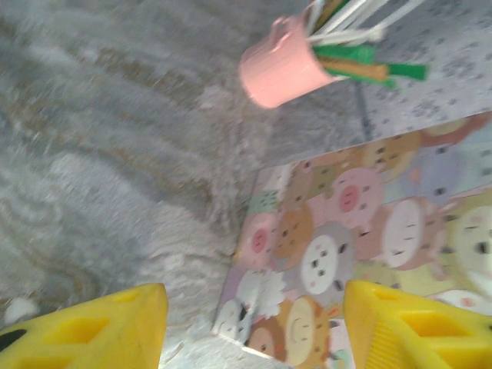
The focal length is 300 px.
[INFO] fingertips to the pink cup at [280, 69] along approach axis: 32.5 cm.
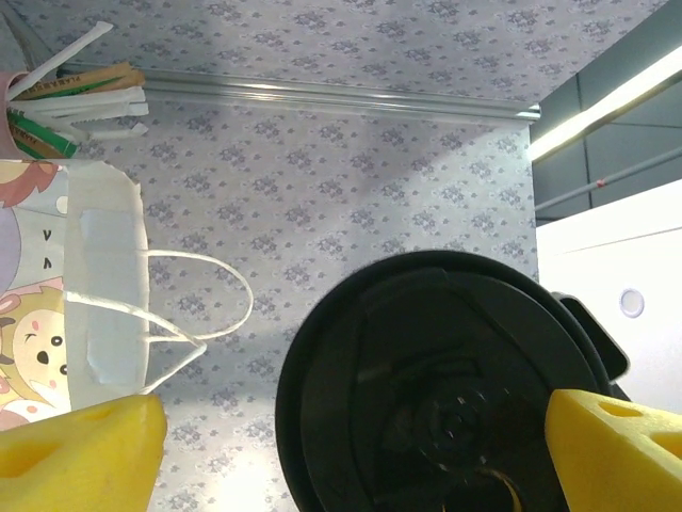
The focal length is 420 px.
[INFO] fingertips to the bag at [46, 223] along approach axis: 13.9 cm.
